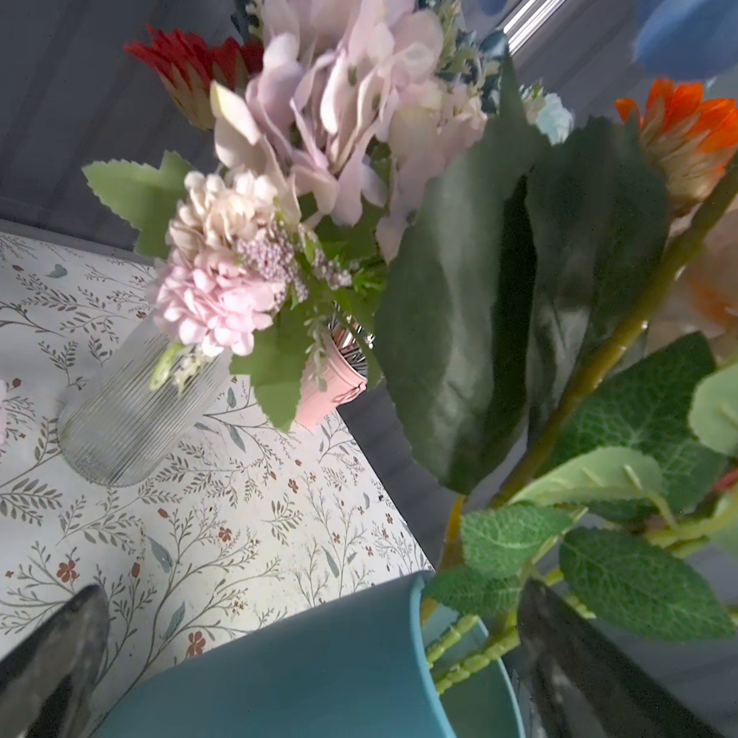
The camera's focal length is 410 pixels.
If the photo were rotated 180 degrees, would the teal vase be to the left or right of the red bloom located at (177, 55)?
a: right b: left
b
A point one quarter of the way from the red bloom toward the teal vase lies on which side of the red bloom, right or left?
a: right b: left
a
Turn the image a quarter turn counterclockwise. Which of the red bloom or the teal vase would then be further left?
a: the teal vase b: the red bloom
b
